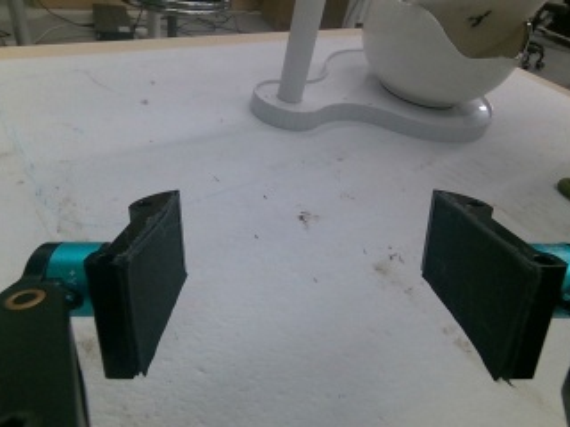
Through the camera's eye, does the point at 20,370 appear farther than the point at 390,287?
No

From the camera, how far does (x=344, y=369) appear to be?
16.0 cm

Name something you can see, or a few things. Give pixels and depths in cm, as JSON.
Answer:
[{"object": "lid", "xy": [481, 22], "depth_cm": 29.8}, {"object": "bowl", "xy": [437, 54], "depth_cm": 29.8}, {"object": "stand", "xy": [374, 98], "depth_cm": 34.2}]

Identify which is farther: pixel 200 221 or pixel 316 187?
pixel 316 187

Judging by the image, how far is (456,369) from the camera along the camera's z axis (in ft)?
0.562

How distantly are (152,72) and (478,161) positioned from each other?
0.284m

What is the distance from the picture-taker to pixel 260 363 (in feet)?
0.504

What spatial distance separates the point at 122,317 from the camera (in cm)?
7.3

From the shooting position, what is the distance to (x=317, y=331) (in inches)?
6.71

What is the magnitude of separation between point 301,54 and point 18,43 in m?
1.669

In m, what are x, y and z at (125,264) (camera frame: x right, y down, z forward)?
(-0.030, 0.010, 0.072)

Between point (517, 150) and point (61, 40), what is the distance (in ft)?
6.452

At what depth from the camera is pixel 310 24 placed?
10.58 inches

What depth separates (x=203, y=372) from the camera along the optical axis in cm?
14.6

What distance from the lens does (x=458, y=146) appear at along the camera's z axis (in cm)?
33.5

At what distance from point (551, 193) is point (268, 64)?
27.4 cm

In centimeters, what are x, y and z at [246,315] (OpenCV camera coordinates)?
(-1.7, 4.5, 16.9)

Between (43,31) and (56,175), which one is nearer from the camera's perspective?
(56,175)
